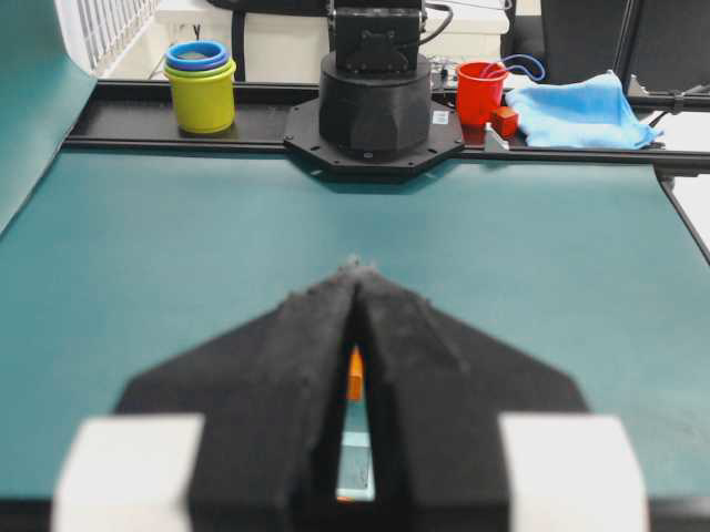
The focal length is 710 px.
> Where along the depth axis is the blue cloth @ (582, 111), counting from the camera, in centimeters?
91.1 centimeters
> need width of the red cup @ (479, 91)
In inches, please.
2.2 inches
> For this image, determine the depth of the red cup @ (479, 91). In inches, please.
34.4 inches
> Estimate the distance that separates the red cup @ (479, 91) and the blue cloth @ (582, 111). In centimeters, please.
14.7 centimeters
